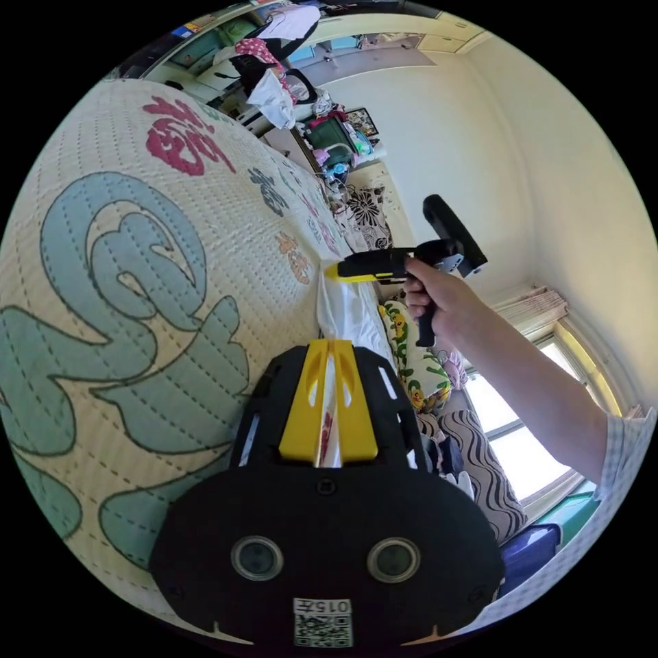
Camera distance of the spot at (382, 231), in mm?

The camera is 2257 mm from the spot at (382, 231).

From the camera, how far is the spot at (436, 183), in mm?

It's 2079 mm away.

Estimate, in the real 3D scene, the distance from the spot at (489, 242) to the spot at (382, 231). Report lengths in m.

About 2.114 m.

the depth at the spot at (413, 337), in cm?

203.6 cm from the camera.

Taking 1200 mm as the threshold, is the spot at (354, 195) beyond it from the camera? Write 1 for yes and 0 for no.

1

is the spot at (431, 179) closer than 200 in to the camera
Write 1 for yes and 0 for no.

1

